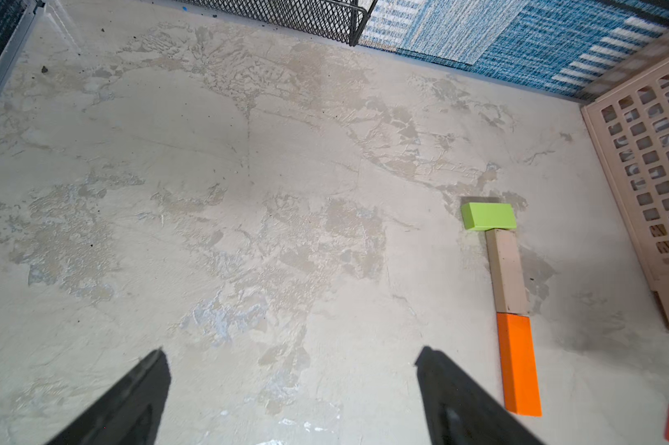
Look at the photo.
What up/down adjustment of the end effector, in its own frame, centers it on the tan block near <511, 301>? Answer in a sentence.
The gripper should go 0.137 m down.
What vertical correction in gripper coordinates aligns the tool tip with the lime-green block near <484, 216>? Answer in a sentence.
It's 0.068 m down in the gripper's frame.
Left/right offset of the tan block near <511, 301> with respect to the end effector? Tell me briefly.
Best guess: 0.231 m to the right.
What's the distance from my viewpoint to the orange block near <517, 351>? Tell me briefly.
Around 0.291 m.
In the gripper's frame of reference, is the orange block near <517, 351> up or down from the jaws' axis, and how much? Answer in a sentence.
Shift 0.169 m down.
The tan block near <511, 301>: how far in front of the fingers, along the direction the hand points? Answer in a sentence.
The tan block near <511, 301> is 0.169 m ahead.
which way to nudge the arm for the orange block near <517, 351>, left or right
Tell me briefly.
Confirmed: right.
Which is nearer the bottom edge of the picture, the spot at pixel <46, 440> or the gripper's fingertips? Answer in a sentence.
The spot at pixel <46, 440> is closer to the bottom edge than the gripper's fingertips.
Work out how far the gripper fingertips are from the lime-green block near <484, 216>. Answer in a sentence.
The gap is 0.321 m.
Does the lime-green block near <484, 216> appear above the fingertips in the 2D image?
Yes.
